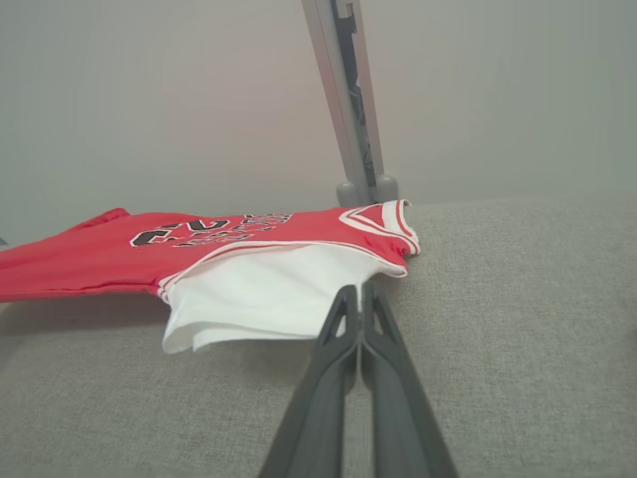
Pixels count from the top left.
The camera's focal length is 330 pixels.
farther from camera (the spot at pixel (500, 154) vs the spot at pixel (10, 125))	The spot at pixel (10, 125)
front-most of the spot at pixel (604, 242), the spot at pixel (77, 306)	The spot at pixel (604, 242)
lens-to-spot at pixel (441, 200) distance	59.5 centimetres
